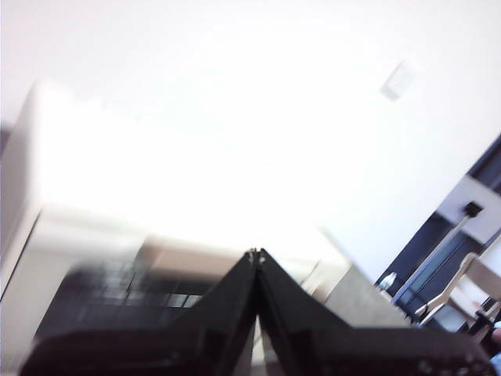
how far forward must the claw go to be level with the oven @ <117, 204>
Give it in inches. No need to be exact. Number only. 5
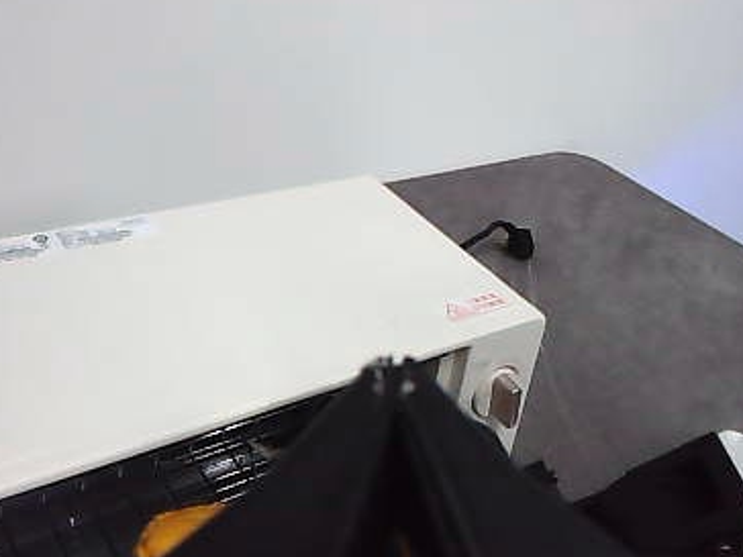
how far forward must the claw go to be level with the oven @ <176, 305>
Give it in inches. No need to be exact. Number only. 14
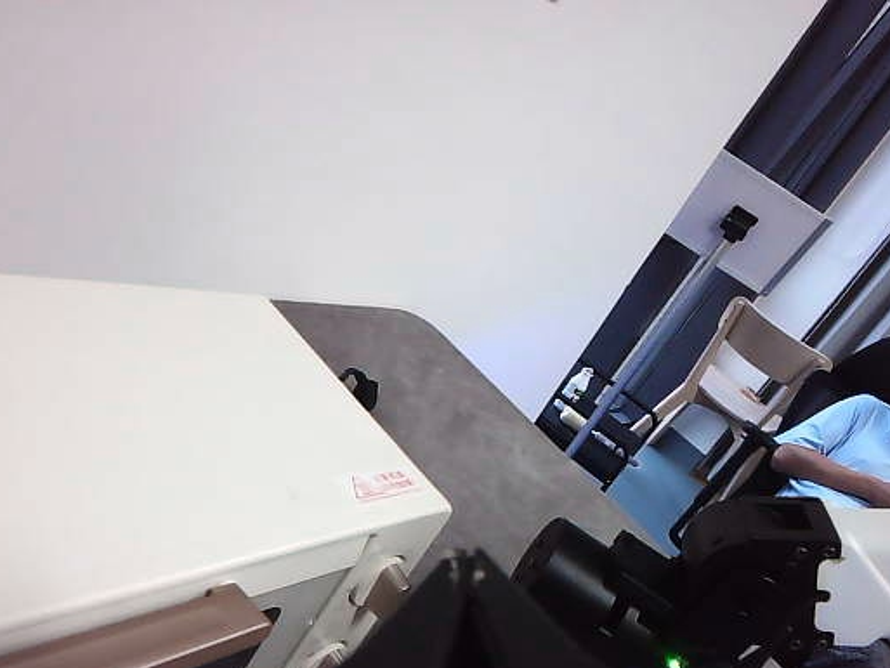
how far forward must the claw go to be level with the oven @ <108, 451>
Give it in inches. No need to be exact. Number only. 8
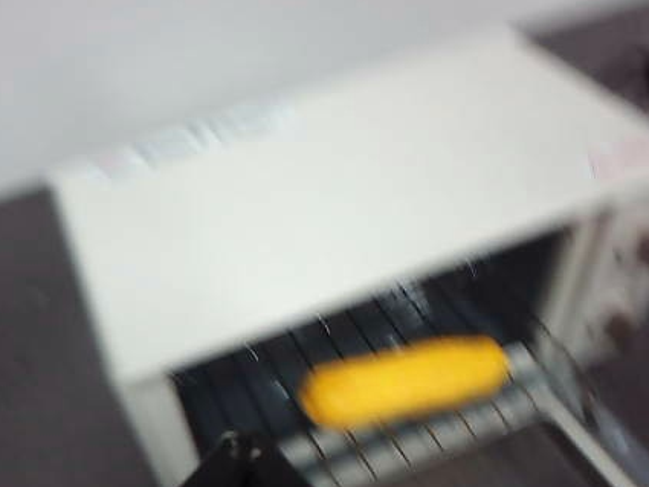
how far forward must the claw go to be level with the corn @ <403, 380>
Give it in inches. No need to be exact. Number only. 12
